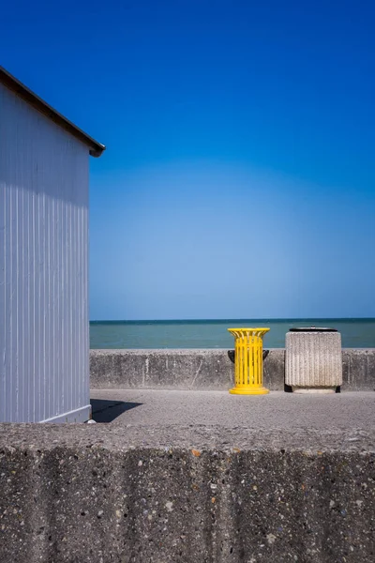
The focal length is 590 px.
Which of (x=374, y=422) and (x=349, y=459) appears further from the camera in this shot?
(x=374, y=422)

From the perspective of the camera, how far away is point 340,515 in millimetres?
2092

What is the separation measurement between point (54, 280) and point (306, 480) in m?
5.50

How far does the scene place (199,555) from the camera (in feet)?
7.13

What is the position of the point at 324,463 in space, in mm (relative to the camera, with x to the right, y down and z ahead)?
(498, 658, 2127)

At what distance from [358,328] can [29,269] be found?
61401 mm

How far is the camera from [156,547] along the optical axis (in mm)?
2184

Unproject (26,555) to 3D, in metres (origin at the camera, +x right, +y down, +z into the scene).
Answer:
(-0.61, 1.04, 2.23)

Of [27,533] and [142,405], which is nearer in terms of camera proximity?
[27,533]

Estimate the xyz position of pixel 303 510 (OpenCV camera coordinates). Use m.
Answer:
(0.42, 0.83, 2.12)

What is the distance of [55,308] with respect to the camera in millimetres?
7184

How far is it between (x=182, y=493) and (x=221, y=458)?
7.8 inches

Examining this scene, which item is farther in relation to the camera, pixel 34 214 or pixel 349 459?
pixel 34 214

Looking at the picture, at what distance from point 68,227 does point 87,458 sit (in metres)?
5.67

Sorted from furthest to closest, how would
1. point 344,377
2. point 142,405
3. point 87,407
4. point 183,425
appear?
point 344,377
point 142,405
point 87,407
point 183,425

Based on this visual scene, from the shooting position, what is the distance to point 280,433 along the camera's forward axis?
7.75 ft

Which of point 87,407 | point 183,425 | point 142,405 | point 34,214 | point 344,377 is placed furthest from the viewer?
point 344,377

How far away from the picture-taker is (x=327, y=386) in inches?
434

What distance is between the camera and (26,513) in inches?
88.2

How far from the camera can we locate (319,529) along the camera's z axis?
2.11 meters

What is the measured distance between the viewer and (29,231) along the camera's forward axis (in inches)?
259

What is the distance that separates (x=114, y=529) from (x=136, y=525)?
83 millimetres

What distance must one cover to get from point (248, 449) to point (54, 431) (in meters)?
0.88
